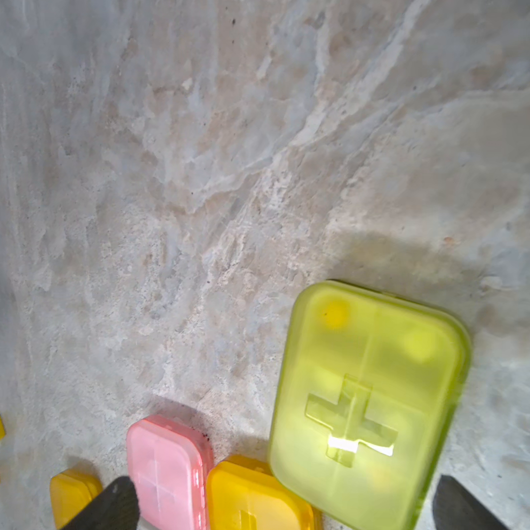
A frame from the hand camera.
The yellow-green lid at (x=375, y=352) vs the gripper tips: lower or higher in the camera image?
In the camera image, the yellow-green lid at (x=375, y=352) appears higher than the gripper tips.
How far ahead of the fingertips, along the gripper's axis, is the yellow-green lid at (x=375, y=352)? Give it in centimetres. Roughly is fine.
5 centimetres in the pointing direction.
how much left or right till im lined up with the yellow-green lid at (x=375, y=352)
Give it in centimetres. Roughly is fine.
That's 4 centimetres right.
